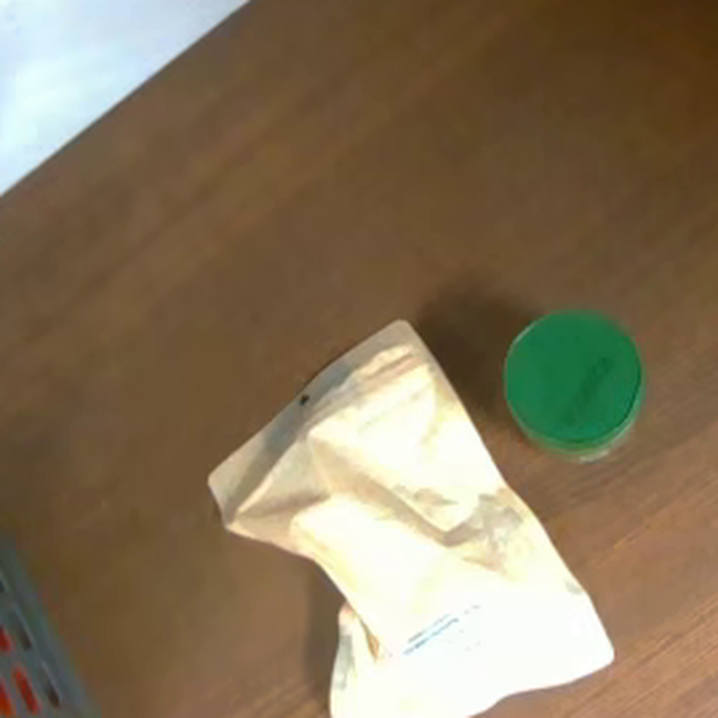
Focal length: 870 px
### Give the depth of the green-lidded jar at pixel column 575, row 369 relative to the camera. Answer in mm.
415 mm

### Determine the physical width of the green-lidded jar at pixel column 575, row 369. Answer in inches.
2.5 in

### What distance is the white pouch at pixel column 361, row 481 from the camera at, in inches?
18.5 in

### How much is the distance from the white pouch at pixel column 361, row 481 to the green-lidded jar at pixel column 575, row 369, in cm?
13.5 cm

